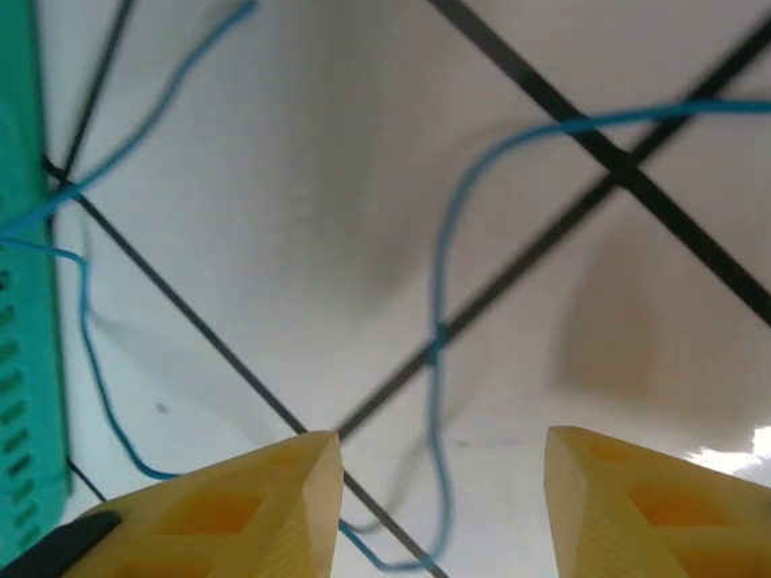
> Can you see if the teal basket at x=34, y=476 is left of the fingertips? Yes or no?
Yes.
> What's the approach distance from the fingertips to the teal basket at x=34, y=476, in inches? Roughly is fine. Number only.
2
